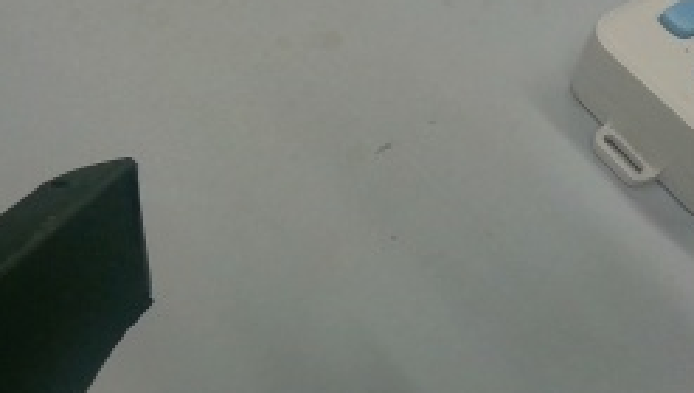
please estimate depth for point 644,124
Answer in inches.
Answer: Close to 7.0 inches.
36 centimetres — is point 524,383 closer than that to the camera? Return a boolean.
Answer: True
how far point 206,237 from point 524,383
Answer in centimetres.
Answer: About 9.5 centimetres apart.
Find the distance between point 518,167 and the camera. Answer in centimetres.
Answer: It's 19.0 centimetres away.
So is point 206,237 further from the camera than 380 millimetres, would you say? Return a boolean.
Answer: False
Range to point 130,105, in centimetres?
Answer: About 20.3 centimetres from the camera.
